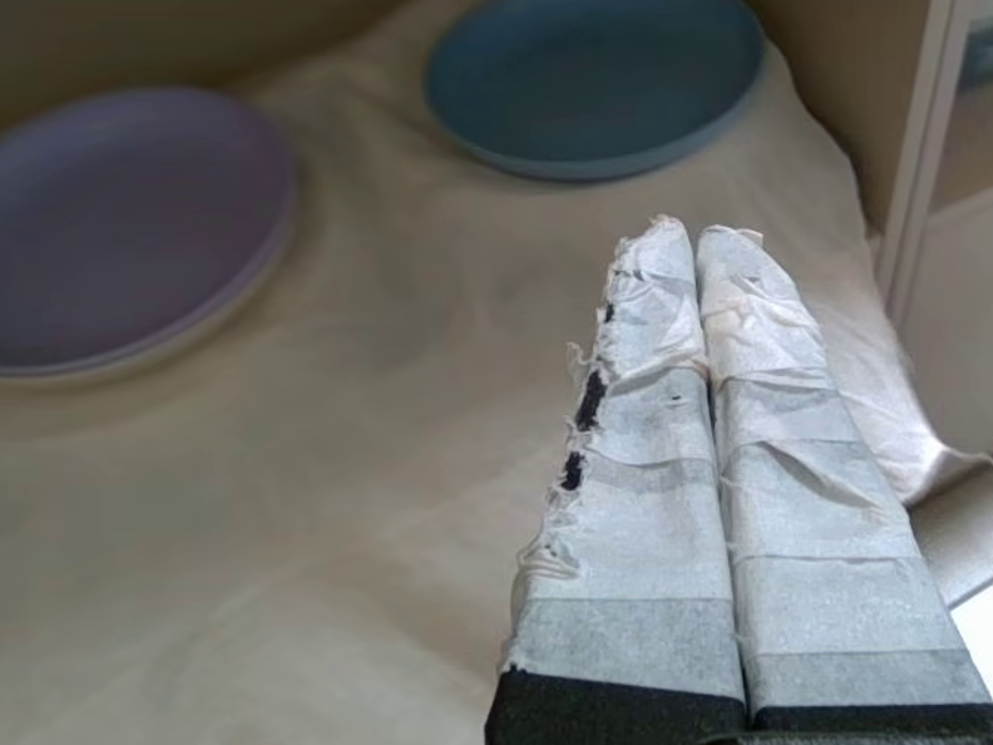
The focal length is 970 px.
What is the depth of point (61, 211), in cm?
49.1
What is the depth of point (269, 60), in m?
0.65
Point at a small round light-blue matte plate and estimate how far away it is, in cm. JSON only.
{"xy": [593, 69], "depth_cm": 56.6}
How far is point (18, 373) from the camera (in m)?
0.40
